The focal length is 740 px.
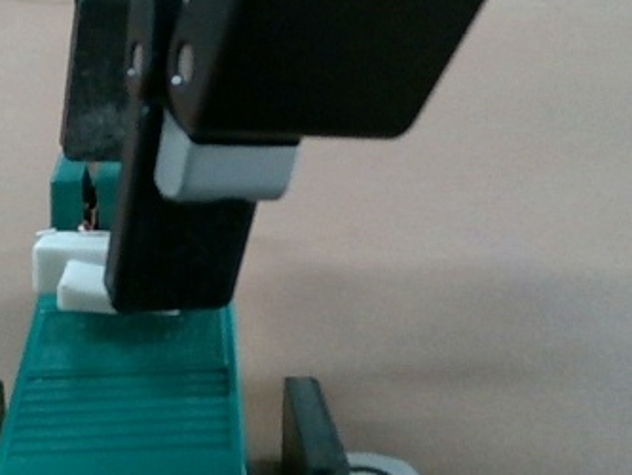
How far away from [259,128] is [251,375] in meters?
0.095

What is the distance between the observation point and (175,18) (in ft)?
0.359

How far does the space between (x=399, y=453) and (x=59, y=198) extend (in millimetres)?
95

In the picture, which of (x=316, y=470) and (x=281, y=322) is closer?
(x=316, y=470)

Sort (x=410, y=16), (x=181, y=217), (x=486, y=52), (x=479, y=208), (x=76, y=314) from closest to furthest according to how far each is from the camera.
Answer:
(x=410, y=16) < (x=181, y=217) < (x=76, y=314) < (x=479, y=208) < (x=486, y=52)

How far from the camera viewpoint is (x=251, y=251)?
0.229m

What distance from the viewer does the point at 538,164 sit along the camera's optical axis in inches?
11.17

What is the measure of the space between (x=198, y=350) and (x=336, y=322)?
6.4cm

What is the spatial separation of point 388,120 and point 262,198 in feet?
0.081

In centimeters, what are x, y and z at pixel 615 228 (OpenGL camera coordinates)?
(9.2, 0.3, -24.6)

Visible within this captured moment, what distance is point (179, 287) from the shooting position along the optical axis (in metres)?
0.136

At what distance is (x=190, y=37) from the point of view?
0.100 metres

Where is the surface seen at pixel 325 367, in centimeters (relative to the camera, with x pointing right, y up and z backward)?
(0.2, -3.2, -18.8)

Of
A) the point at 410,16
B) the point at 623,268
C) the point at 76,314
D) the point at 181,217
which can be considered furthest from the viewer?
the point at 623,268

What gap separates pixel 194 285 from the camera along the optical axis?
13.7 centimetres

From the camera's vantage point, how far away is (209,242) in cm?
13.2

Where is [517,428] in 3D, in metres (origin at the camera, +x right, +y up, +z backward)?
(0.043, -0.042, -0.174)

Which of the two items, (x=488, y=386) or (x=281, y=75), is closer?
(x=281, y=75)

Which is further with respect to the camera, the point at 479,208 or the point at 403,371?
the point at 479,208

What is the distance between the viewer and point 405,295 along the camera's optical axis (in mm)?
214

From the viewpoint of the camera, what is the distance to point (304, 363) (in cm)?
18.8

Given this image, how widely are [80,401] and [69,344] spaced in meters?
0.016

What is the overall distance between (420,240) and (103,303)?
0.125m
